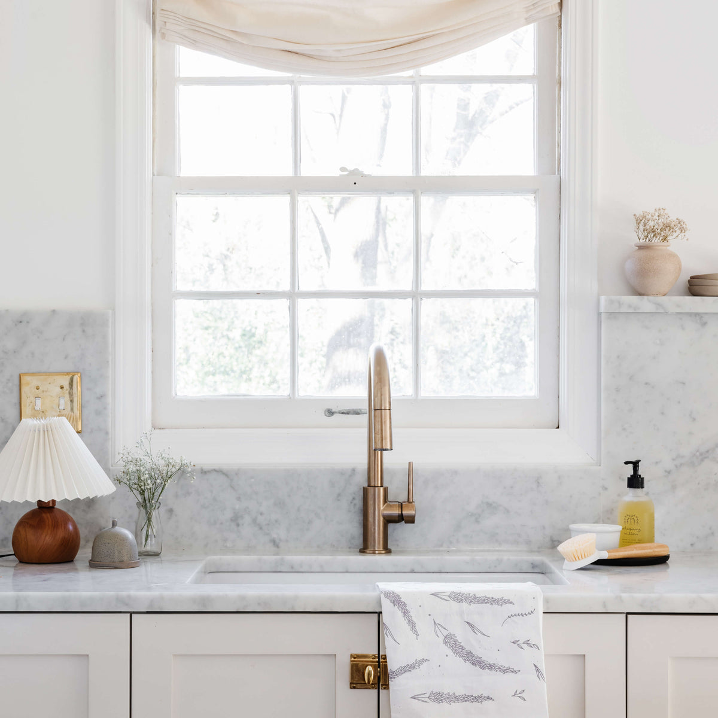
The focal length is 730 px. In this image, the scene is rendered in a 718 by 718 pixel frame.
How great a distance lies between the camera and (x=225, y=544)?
5.93ft

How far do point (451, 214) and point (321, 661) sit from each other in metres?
1.15

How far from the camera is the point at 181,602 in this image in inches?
52.7

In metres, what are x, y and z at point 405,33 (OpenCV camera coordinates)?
(0.12, -0.82, 1.84)

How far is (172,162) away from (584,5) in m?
1.13

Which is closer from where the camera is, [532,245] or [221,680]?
[221,680]

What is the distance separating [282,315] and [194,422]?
1.19 feet

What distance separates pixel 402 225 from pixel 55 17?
3.36 ft

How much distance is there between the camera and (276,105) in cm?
196

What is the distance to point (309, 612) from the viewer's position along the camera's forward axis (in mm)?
1345

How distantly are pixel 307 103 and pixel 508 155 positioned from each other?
0.55m

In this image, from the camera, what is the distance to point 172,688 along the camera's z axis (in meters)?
1.34

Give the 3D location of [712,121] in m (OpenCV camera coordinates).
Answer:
(0.89, -0.60, 1.85)

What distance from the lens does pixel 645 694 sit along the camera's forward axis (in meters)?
1.34

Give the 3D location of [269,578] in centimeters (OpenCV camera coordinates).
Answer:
(-21, 51, 172)

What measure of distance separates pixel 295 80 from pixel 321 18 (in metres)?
0.17

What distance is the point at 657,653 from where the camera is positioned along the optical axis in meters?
1.34

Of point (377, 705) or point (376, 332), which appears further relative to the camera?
point (376, 332)

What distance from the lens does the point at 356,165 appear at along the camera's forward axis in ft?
6.39

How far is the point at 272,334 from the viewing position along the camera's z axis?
1946mm

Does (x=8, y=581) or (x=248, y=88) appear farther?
(x=248, y=88)
